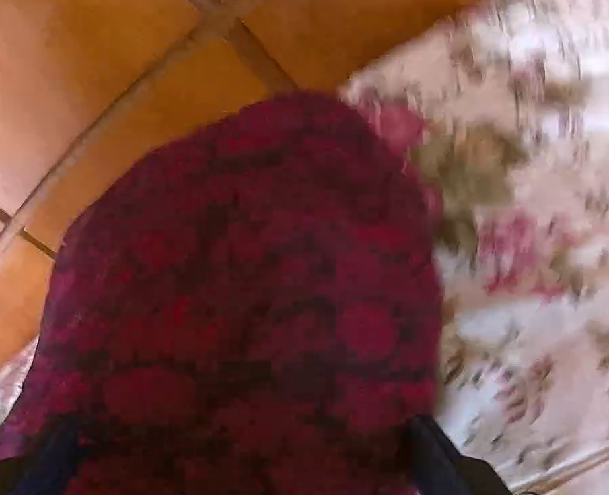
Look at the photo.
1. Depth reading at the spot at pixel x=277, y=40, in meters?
0.341 m, roughly.
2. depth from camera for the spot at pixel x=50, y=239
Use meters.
Around 0.439 m.
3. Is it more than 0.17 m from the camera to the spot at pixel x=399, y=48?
Yes.
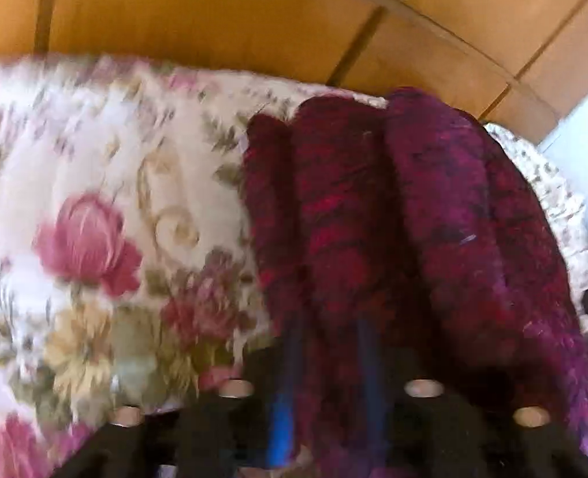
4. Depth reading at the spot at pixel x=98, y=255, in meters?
0.177 m, roughly.
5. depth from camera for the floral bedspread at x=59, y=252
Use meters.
Around 0.165 m.
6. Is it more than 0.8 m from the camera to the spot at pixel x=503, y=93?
No.
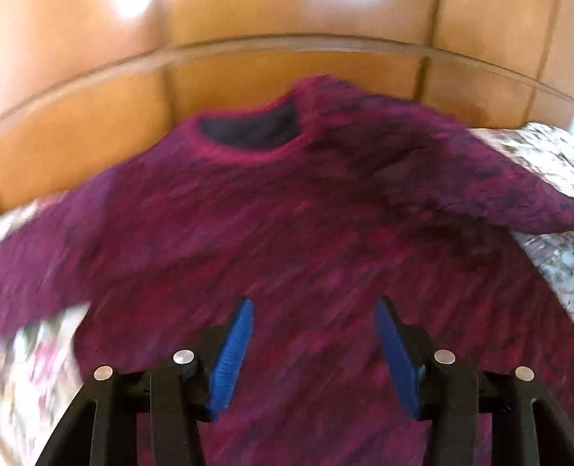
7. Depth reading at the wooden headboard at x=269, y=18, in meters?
0.274 m, roughly.
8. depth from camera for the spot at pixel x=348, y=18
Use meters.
Around 0.286 m.
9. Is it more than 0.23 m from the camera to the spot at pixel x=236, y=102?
Yes.
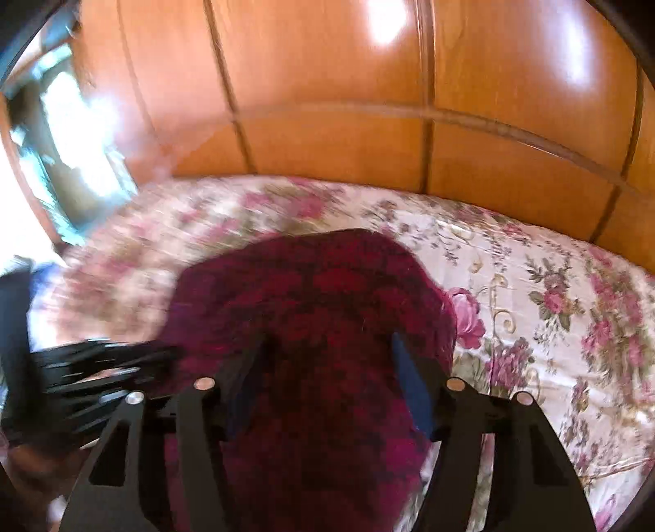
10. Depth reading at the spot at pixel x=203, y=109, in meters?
0.382 m, roughly.
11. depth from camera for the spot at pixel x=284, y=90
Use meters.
Around 0.312 m.
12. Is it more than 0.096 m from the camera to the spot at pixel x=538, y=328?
Yes.
